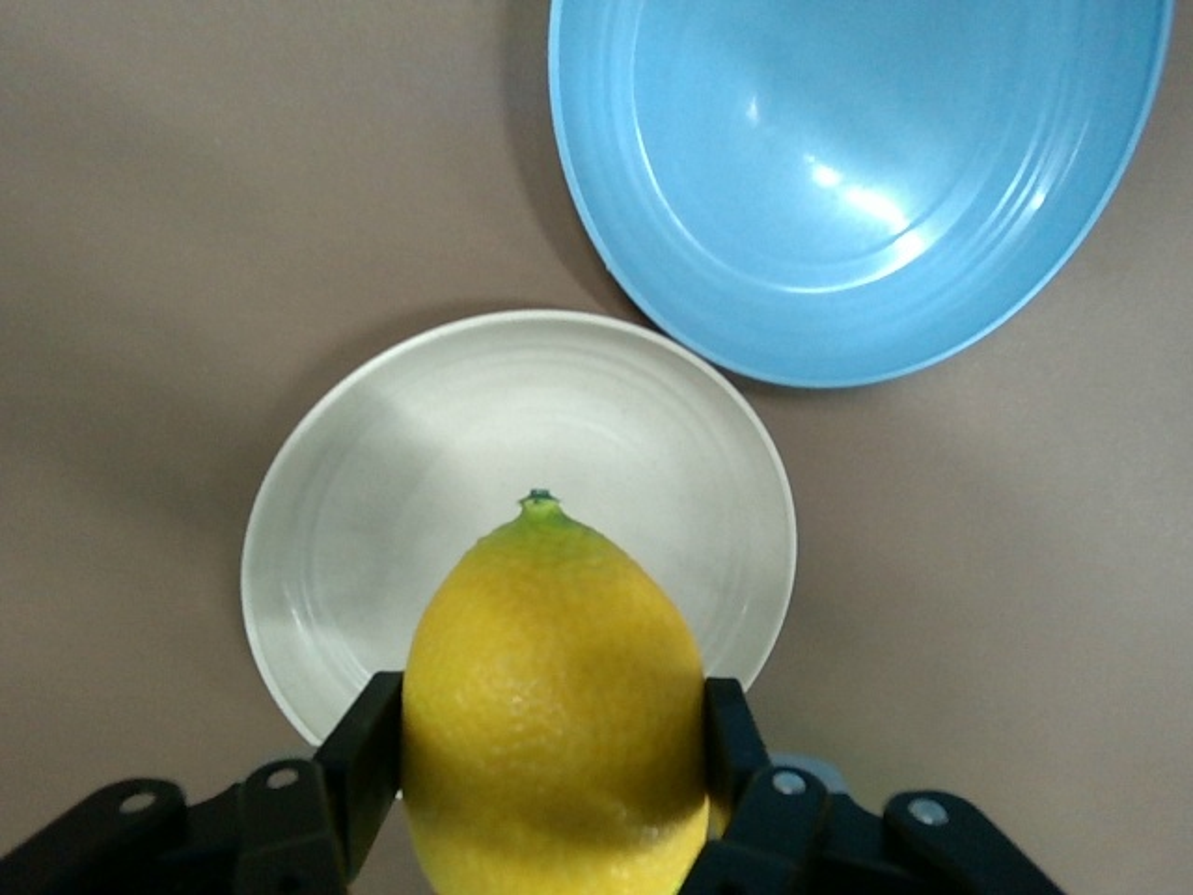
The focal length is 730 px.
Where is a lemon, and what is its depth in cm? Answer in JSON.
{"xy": [552, 690], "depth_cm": 12.5}
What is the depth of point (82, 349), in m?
0.234
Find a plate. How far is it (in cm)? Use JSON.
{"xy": [420, 455], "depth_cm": 26.2}
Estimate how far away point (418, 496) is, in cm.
26.7
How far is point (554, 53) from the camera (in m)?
0.212
